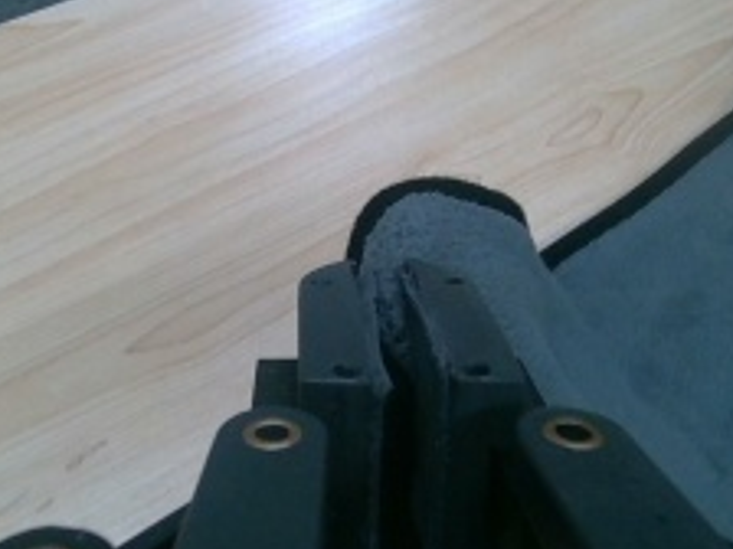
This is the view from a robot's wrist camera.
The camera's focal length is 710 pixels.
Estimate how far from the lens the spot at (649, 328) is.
That's 0.27 metres.
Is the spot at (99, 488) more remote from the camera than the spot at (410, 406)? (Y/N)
Y
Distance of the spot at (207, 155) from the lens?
It's about 0.29 metres away.
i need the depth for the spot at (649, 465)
About 0.07 metres.
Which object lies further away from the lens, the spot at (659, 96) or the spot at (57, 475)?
That would be the spot at (659, 96).
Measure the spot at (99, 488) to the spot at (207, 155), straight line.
They're about 0.14 metres apart.
